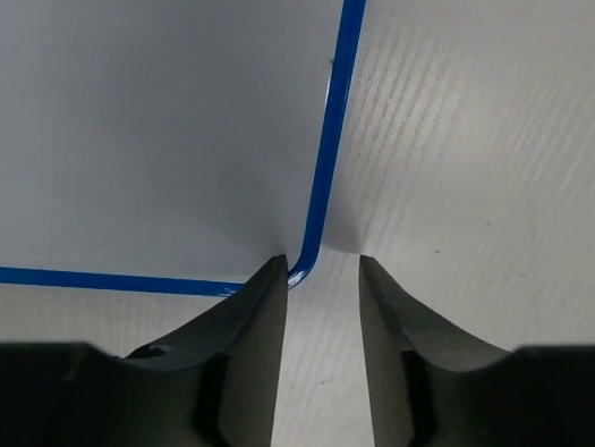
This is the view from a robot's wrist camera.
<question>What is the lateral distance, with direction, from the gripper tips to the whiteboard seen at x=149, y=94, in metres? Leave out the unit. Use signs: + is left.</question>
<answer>+0.050</answer>
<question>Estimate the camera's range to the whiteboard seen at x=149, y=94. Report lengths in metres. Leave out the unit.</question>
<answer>0.129</answer>
